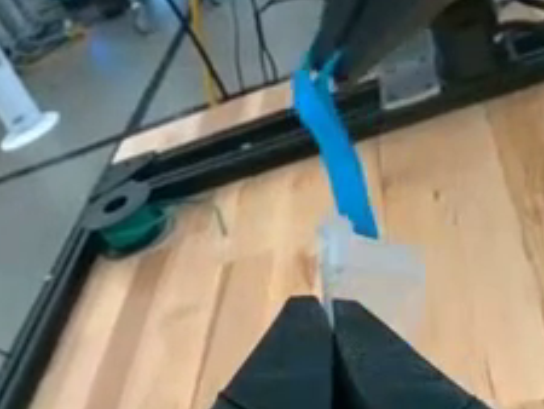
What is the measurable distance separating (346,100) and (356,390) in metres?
0.651

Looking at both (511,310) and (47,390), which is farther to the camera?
(47,390)

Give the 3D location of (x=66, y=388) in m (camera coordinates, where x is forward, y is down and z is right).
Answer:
(0.567, 0.134, -0.150)

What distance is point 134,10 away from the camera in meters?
4.078

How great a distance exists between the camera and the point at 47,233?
2.615 meters

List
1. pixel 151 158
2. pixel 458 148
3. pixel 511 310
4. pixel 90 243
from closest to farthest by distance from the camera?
pixel 511 310 < pixel 458 148 < pixel 90 243 < pixel 151 158

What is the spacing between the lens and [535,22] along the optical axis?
657mm

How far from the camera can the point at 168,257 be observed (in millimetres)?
655

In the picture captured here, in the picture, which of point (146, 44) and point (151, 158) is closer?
point (151, 158)

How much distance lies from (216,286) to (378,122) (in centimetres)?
20.4

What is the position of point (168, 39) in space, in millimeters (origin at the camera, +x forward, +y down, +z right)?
(3884, -816, -518)

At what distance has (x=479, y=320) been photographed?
0.453 meters

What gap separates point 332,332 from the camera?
0.093 meters

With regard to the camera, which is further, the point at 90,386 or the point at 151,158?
the point at 151,158

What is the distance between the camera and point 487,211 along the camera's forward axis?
1.748 feet

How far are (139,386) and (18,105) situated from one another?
3.171m

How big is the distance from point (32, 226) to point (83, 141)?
1.882ft

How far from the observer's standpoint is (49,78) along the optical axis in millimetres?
4194

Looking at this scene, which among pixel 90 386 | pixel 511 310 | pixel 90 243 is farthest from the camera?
pixel 90 243

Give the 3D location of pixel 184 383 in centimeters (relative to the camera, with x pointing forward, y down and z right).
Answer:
(51.6, 11.8, -5.8)

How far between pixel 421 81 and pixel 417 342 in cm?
28.9

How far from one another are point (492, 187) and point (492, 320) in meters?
0.130

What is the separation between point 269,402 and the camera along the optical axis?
0.240ft
